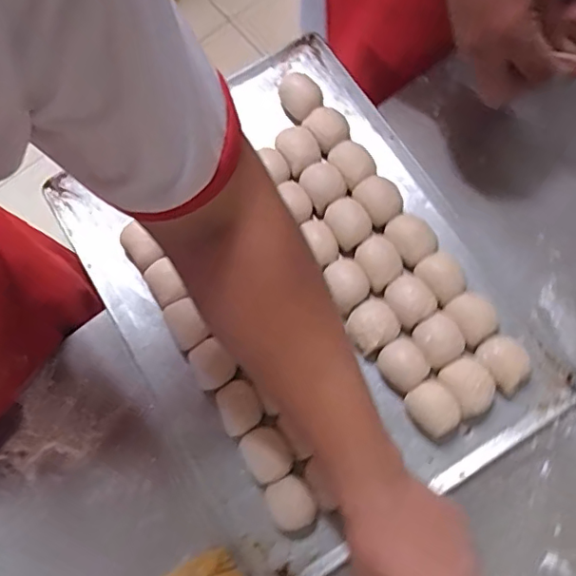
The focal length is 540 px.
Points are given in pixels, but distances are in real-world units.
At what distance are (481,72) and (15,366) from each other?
0.481m

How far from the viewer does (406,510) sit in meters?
0.373

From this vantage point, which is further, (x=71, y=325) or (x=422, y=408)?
(x=71, y=325)

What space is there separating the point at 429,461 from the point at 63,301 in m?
0.365

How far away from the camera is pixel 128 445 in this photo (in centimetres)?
48.5

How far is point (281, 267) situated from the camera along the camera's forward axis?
33.7cm

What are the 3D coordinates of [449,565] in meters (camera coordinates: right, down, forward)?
(0.112, 0.192, 0.369)

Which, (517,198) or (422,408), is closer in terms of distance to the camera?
(422,408)

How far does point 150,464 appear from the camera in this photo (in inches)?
18.81

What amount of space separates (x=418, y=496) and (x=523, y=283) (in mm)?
231

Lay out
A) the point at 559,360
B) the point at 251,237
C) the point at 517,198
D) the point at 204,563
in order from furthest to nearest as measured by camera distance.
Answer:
the point at 517,198
the point at 559,360
the point at 204,563
the point at 251,237

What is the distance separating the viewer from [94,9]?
0.218 metres

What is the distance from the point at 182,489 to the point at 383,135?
15.28 inches

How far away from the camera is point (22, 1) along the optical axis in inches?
7.88

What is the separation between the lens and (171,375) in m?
0.496

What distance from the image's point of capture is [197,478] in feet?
1.539

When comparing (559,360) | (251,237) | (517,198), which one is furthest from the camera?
(517,198)

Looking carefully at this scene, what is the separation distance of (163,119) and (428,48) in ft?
1.413

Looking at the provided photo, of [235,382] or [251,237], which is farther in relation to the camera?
[235,382]

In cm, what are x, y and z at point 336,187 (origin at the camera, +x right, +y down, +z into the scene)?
(4.6, -9.6, 52.3)

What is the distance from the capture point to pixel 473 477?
46.4 cm

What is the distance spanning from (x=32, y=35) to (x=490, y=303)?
0.415 meters

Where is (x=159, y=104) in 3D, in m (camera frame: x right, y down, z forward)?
(-0.060, -0.085, 0.256)
